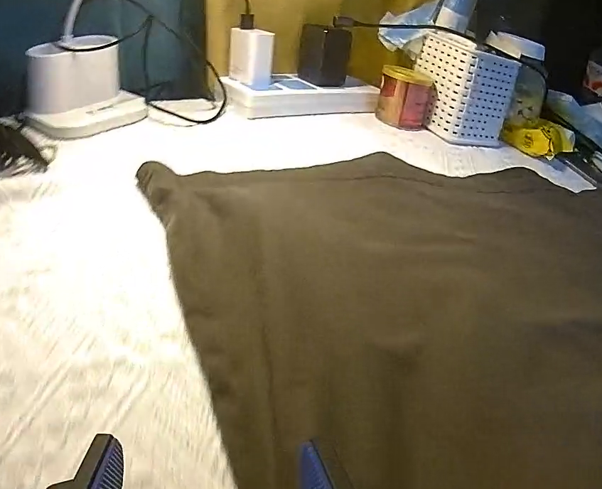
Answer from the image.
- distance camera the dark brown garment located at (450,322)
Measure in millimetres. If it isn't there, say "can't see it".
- approximately 218 mm
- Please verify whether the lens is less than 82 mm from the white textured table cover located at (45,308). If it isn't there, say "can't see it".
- no
